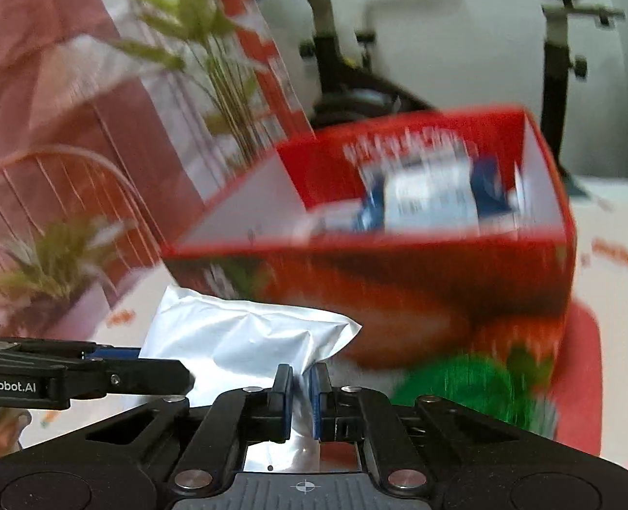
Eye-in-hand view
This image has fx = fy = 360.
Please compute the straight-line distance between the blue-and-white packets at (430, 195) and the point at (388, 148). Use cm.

Approximately 9.1 cm.

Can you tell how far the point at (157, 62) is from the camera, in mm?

Depth: 559 mm.

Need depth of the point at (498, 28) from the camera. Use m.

Maybe 0.798 m.

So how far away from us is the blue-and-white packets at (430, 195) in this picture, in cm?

Approximately 32.1 cm.

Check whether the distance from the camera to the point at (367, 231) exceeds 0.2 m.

yes

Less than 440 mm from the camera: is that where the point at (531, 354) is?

yes

